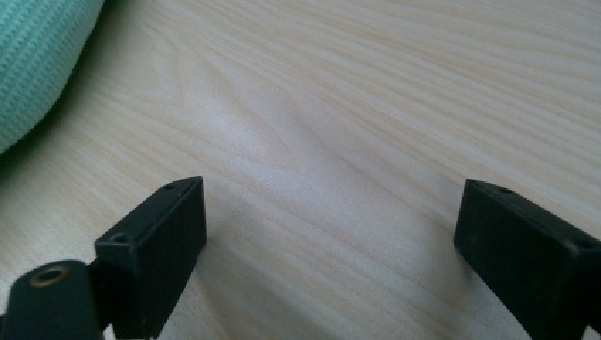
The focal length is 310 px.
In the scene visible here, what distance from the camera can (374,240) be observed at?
102mm

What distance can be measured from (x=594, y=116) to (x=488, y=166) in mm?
54

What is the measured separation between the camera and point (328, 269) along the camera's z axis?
0.098m

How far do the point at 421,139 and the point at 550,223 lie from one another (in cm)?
6.3

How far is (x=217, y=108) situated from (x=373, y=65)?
0.072 m

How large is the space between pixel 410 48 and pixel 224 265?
12.6 cm

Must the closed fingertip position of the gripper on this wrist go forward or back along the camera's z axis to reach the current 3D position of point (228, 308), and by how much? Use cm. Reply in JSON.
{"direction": "back", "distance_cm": 2.0}

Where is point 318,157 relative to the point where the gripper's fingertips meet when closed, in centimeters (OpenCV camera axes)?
(-0.2, -1.1, 0.5)

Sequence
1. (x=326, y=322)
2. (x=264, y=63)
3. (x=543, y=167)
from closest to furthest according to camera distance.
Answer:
(x=326, y=322)
(x=543, y=167)
(x=264, y=63)

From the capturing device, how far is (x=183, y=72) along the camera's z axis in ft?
0.456

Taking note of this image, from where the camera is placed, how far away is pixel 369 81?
136mm

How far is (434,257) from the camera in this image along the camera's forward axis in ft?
0.327

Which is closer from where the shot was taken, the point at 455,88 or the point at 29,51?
the point at 29,51

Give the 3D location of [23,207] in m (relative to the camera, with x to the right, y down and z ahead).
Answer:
(-0.098, 0.013, 0.109)

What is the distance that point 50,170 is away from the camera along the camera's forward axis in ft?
0.379

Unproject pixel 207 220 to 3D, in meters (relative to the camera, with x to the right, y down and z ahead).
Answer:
(-0.032, 0.017, 0.106)

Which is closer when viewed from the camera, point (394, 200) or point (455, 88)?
point (394, 200)

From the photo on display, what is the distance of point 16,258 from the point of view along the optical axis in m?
0.100

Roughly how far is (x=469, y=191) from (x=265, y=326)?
0.226 feet

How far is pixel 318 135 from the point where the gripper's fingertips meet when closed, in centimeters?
2.3

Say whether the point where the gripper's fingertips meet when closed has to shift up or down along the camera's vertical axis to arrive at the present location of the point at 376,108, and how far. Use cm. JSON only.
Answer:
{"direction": "up", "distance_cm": 3.2}

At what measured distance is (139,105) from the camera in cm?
13.0

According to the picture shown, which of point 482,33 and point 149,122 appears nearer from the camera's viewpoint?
point 149,122

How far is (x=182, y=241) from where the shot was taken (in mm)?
73

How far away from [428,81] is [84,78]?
6.08 inches

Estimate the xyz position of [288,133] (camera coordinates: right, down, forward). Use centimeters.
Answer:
(-0.5, -1.4, 12.3)

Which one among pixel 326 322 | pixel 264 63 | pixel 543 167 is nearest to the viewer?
pixel 326 322
